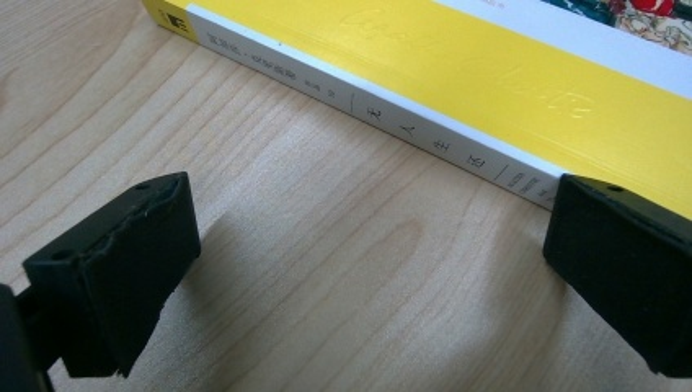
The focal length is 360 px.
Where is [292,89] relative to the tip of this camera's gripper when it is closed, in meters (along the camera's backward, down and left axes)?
(-0.004, -0.037, 0.027)

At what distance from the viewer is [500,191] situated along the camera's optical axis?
0.337 ft

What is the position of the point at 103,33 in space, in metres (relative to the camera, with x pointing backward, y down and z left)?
(-0.123, -0.057, 0.085)

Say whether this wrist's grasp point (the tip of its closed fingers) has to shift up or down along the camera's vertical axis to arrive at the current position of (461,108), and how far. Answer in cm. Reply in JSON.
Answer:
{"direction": "up", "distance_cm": 2.6}

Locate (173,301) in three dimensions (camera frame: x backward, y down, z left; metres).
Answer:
(-0.090, 0.027, 0.044)

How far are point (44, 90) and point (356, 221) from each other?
0.359 ft

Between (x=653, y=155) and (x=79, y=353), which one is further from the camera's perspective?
(x=653, y=155)

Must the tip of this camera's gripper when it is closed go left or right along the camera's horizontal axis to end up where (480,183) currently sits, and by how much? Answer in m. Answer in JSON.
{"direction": "right", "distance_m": 0.029}

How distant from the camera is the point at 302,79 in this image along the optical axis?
0.108 m

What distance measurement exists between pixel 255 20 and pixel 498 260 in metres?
0.099

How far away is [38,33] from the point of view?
4.83 inches

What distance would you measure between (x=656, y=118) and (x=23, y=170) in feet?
0.584

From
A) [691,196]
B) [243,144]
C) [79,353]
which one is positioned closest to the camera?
[79,353]

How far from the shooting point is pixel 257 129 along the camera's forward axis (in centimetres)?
10.9

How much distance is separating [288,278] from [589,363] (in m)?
0.077

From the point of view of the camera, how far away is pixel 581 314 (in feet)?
0.295

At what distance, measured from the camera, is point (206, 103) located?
0.113 meters

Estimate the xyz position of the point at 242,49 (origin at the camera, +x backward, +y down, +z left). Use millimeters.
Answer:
(-111, -46, 33)

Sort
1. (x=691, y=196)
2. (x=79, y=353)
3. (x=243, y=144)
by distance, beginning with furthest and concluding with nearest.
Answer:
1. (x=243, y=144)
2. (x=691, y=196)
3. (x=79, y=353)

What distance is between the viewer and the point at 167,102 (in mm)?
113

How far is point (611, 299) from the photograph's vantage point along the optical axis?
0.226ft

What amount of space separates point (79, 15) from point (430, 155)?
0.439 ft

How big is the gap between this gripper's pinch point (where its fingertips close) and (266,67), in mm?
56

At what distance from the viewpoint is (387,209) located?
0.100 meters

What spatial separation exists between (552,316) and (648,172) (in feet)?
0.140

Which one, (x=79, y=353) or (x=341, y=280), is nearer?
(x=79, y=353)

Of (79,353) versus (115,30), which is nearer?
(79,353)
